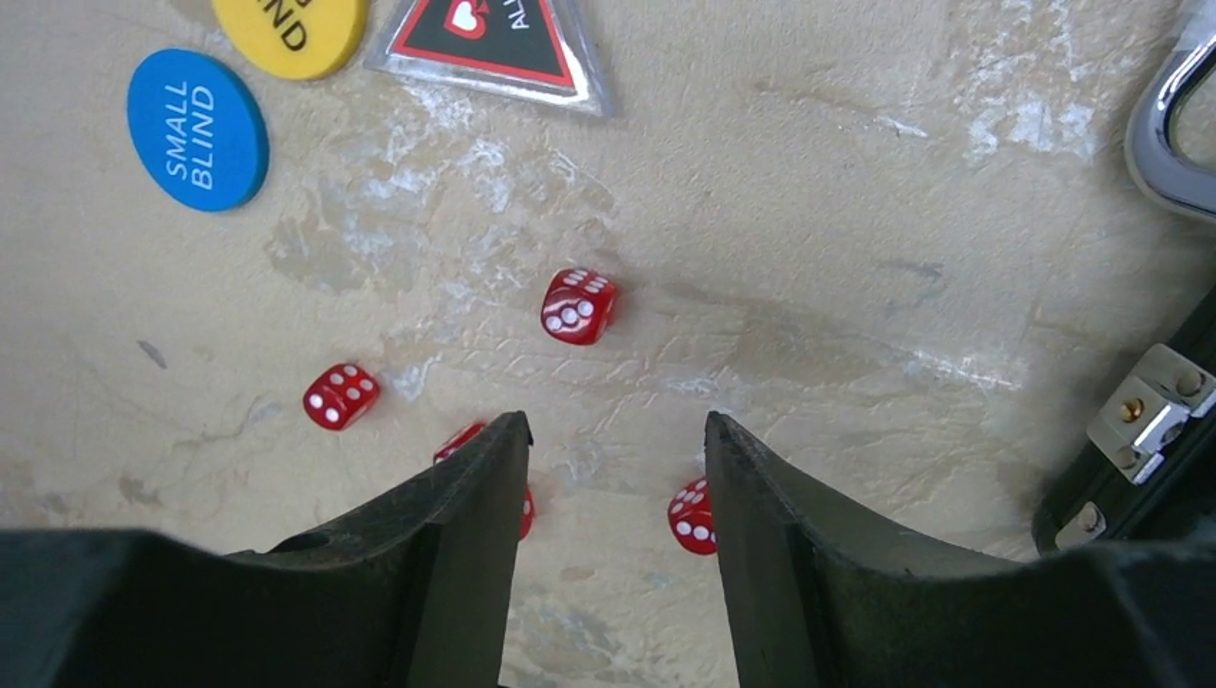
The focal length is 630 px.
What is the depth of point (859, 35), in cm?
15.0
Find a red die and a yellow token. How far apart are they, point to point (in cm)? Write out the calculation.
Red die: at (343, 393), depth ≈ 21.1 cm
Yellow token: at (297, 36), depth ≈ 18.0 cm
Offset in the image plane ≈ 10.6 cm
Depth offset = 21.1 - 18.0 = 3.1 cm
Distance = sqrt(offset in the image plane^2 + depth offset^2) = sqrt(10.6^2 + 3.1^2) = 11.0 cm
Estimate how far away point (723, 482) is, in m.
0.122
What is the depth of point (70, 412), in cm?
27.1
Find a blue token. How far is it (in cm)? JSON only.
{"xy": [195, 122], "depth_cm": 19.8}
